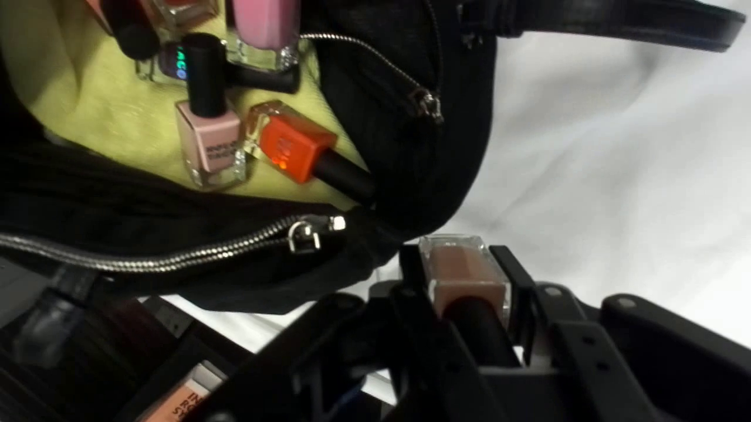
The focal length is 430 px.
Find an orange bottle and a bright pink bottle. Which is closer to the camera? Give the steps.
Orange bottle: at (297, 143), depth ≈ 22.5 cm
Bright pink bottle: at (266, 23), depth ≈ 20.0 cm
Compare the depths: 20.0 < 22.5
Closer: bright pink bottle
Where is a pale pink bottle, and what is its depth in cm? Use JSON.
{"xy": [214, 140], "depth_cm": 22.1}
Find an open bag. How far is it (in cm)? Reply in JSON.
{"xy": [435, 176], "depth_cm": 21.2}
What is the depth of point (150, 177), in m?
0.221
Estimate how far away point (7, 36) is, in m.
0.199
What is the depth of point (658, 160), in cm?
27.2
